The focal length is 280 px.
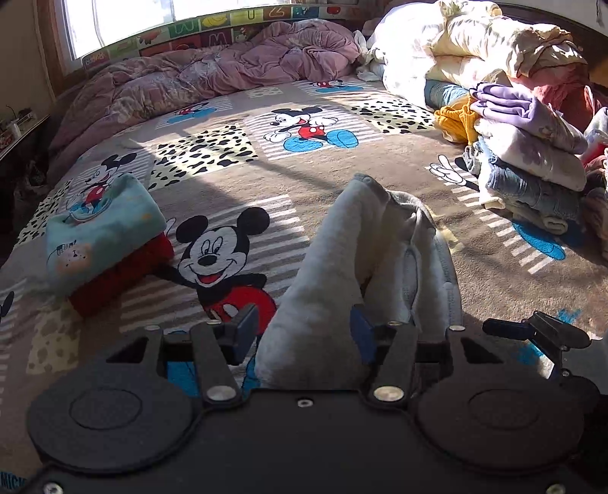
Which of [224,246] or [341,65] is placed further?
[341,65]

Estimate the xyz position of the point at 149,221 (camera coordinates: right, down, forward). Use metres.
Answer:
(-0.226, -0.033, 0.367)

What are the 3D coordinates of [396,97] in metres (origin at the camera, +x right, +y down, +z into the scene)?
(0.356, -0.580, 0.967)

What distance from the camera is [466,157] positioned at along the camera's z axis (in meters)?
0.587

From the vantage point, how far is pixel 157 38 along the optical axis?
1070 millimetres

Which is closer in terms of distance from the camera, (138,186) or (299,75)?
(138,186)

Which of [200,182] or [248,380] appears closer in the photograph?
[248,380]

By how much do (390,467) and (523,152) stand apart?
538 mm

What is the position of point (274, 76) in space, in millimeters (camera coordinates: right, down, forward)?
(-146, -792, 1169)

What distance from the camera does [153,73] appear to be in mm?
1052

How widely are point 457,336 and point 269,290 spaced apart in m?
0.305

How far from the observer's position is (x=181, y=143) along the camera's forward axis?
766 millimetres

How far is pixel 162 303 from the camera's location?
360mm

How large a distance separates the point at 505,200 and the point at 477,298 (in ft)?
0.792

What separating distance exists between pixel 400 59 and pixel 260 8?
892mm

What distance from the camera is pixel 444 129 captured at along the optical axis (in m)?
0.673

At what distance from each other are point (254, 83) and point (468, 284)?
1230 millimetres

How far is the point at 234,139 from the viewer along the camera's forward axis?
73.8 cm

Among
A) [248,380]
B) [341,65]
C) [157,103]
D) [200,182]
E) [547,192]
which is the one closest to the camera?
[248,380]

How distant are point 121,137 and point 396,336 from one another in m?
1.219

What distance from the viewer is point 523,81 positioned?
500 millimetres

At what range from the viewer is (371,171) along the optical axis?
22.31 inches

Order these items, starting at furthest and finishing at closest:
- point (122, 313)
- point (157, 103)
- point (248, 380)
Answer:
point (157, 103) > point (122, 313) > point (248, 380)
